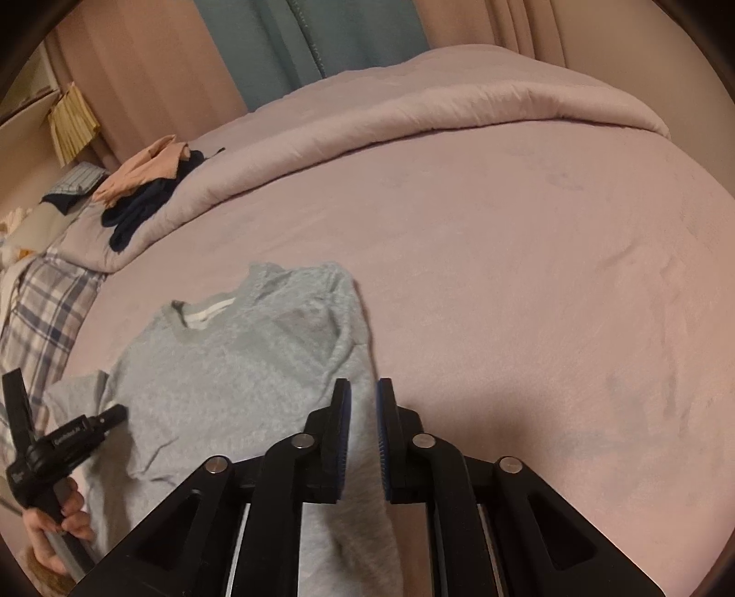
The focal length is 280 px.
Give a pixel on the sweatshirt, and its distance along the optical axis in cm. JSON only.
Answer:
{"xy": [220, 376], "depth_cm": 22.2}

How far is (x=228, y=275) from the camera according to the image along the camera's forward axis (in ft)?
1.05

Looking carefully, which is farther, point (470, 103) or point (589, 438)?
point (470, 103)

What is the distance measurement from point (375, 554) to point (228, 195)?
59.0 centimetres

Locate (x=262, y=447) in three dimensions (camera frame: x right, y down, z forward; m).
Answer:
(-0.071, 0.090, 0.169)

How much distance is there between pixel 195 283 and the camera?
34.5 cm

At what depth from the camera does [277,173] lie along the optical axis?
0.44 metres

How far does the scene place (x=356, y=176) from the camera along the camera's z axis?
36.4 centimetres

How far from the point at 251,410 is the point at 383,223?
0.701 feet

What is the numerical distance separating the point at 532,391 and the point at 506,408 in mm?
20

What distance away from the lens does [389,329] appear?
0.669 ft

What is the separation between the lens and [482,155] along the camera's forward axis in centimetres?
31.2

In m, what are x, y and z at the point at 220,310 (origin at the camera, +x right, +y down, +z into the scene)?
(-0.156, -0.006, 0.275)

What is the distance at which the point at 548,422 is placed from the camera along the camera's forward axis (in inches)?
5.11

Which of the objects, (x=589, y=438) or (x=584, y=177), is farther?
(x=584, y=177)

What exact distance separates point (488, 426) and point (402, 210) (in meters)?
0.23

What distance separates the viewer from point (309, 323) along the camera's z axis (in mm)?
186

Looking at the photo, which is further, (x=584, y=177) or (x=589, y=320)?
(x=584, y=177)
